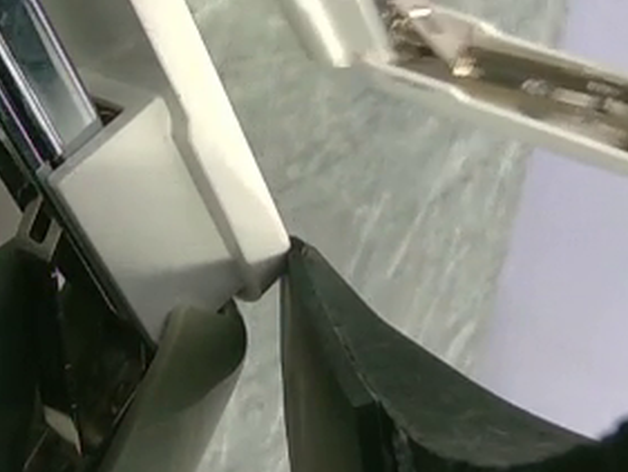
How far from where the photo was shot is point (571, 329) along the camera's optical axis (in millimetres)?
626

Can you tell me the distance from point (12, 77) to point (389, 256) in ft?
1.081

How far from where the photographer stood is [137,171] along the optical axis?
116mm

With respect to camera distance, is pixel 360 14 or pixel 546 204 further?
pixel 546 204

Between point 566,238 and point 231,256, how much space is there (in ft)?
1.700

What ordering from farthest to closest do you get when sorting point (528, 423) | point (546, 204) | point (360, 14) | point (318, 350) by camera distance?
point (546, 204) > point (360, 14) > point (318, 350) > point (528, 423)

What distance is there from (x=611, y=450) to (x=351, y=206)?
33.0 centimetres

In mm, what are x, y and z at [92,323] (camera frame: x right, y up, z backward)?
(-32, -13, -126)

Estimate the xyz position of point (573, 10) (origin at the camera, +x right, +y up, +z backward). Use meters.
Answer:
(0.161, 0.143, -0.569)

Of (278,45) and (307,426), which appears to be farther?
(278,45)

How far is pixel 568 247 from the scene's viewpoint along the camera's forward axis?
2.033 feet

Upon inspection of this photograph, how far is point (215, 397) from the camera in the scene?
0.451ft

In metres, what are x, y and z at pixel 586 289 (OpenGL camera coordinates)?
(0.177, -0.034, -0.618)

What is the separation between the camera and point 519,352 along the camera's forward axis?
644 mm

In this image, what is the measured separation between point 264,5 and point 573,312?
0.419 metres

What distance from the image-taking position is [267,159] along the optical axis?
0.299 m

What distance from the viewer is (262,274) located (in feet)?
0.446

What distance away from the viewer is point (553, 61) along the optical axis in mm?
288

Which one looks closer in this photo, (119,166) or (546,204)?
(119,166)

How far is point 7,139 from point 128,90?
0.058 feet

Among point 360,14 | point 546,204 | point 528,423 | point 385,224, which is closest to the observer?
point 528,423

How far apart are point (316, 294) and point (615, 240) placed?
1.722 feet

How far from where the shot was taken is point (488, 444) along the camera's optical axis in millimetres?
71
